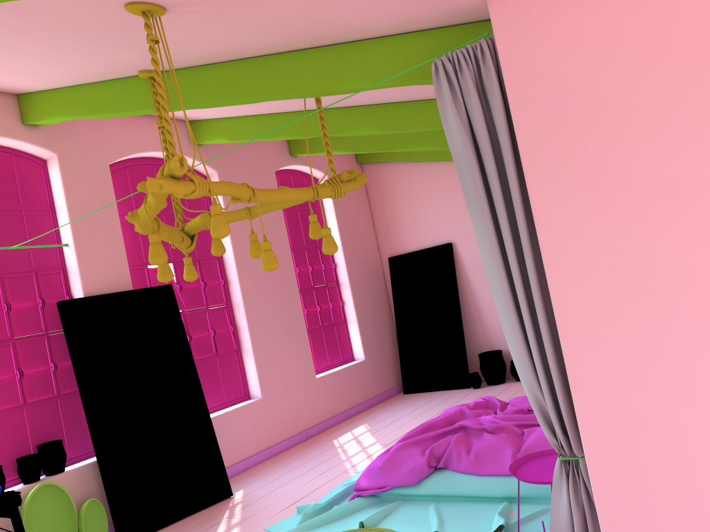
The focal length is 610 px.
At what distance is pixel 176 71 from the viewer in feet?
14.6

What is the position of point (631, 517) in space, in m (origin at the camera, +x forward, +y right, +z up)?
(2.65, 1.19, -1.05)

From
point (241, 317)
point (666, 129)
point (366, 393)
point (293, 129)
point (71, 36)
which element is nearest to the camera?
point (666, 129)

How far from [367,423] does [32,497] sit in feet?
13.8

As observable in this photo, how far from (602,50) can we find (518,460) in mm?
2573

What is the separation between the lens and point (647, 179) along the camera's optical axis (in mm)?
2505

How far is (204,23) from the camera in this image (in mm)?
3306

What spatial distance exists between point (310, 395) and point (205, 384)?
1.62 metres

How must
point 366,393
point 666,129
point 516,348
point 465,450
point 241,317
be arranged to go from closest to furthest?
point 666,129 < point 516,348 < point 465,450 < point 241,317 < point 366,393

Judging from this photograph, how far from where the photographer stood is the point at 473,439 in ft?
16.1

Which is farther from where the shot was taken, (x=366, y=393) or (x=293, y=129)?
(x=366, y=393)

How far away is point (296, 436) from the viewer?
778 cm

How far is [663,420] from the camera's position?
255 cm

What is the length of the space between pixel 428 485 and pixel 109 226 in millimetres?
3946

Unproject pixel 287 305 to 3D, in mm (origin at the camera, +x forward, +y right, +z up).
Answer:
(8142, -895, -434)

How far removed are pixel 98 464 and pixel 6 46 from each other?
136 inches

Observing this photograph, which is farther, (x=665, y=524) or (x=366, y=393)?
(x=366, y=393)

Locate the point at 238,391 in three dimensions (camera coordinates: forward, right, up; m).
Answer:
(7.45, -1.42, -1.43)

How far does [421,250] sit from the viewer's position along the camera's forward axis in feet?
32.1

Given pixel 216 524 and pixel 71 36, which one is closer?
pixel 71 36

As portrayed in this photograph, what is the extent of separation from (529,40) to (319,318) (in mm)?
6623

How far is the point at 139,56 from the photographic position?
407 cm

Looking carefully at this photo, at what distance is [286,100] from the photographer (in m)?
5.75
